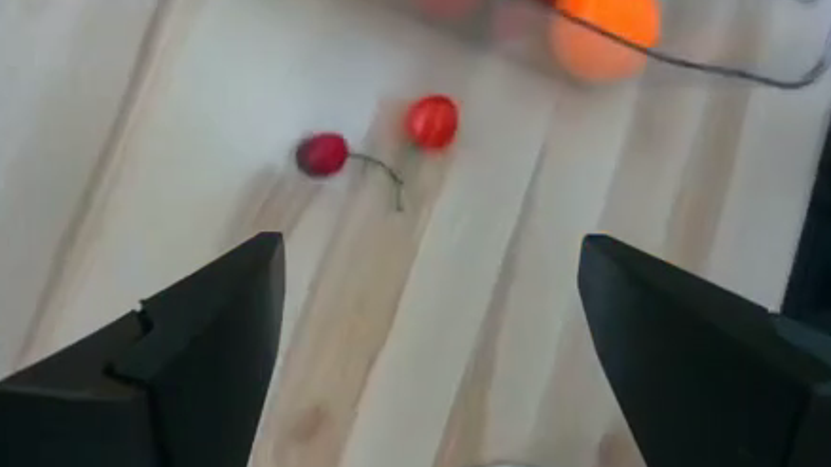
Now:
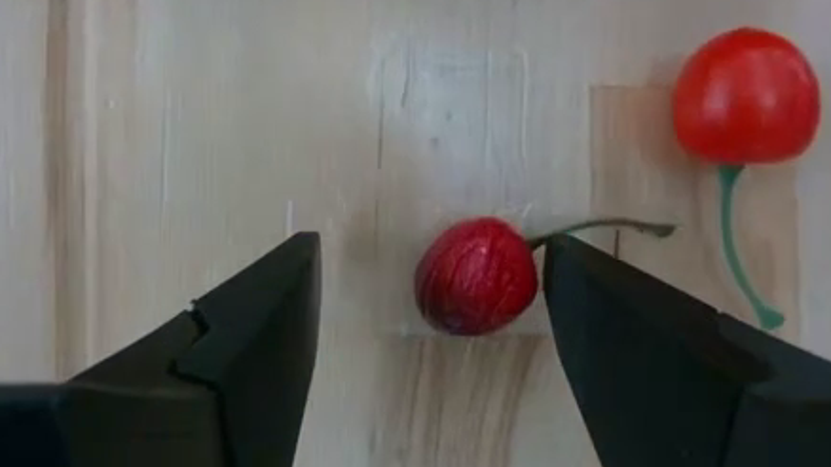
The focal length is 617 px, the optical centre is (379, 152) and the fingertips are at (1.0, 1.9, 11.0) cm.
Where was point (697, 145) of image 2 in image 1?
[408, 135]
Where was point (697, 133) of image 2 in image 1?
[409, 131]
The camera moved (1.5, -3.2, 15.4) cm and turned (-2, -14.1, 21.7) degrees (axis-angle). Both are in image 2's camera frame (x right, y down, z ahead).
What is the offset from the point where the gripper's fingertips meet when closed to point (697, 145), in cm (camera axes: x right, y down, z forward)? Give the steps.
In image 1: (408, 135)
Lens distortion: small
With the camera's turn undone = (408, 135) rotated by (2, 14.1, -21.7) degrees = (549, 73)
Shift in x = 549 - 697 = -148 px
Pixels from centre = 549 - 379 = 170 px
Depth = (focal length × move right - pixels from centre × move ahead) / shift = (617 × 1.5 - 170 × 15.4) / (-148) = (925.5 - 2618) / (-148) = -1692.5 / (-148) = 11.4 cm
Right of the camera = (x - centre x) × depth / focal length = (697 - 379) × 11.4 / 617 = 5.9 cm
Down from the camera = (y - centre y) × depth / focal length = (145 - 152) × 11.4 / 617 = -0.1 cm
Offset = (right, down, depth) - fingertips = (5.9, -0.1, 11.4) - (1.0, 1.9, 11.0) = (4.9, -2.0, 0.4) cm
Between the fingers? maybe
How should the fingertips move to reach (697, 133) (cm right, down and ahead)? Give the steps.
In image 1: (409, 131)
Lens distortion: small
With the camera's turn undone = (409, 131) rotated by (2, 14.1, -21.7) degrees = (548, 69)
Shift in x = 548 - 697 = -149 px
Pixels from centre = 548 - 379 = 169 px
Depth = (focal length × move right - pixels from centre × move ahead) / shift = (617 × 1.5 - 169 × 15.4) / (-149) = (925.5 - 2602.6) / (-149) = -1677.1 / (-149) = 11.3 cm
Right of the camera = (x - centre x) × depth / focal length = (697 - 379) × 11.3 / 617 = 5.8 cm
Down from the camera = (y - centre y) × depth / focal length = (133 - 152) × 11.3 / 617 = -0.3 cm
Offset = (right, down, depth) - fingertips = (5.8, -0.3, 11.3) - (1.0, 1.9, 11.0) = (4.8, -2.2, 0.3) cm
Between the fingers? no
